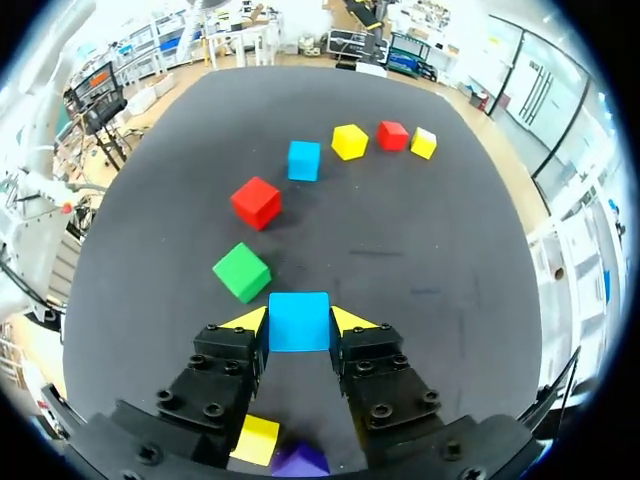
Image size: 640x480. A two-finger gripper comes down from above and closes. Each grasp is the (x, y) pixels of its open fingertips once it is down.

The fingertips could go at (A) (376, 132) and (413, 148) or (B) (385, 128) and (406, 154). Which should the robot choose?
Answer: B

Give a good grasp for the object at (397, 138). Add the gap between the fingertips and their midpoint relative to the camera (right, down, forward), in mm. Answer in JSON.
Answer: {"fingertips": [[373, 124], [408, 158]], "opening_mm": 80, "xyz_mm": [117, -131, 259]}

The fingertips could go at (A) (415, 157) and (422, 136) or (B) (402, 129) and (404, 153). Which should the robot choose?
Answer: A

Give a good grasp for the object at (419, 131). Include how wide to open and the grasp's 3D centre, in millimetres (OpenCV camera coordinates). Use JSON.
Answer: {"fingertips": [[405, 140], [436, 154]], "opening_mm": 53, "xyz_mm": [168, -126, 260]}

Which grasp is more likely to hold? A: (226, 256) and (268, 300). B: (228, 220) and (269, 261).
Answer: A

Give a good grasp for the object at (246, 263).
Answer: [[221, 310], [272, 249]]

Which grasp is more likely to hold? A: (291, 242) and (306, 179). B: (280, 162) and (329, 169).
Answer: B

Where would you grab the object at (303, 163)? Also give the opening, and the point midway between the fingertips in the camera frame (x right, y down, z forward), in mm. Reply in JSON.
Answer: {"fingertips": [[279, 164], [328, 169]], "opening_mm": 53, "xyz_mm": [-3, -72, 221]}

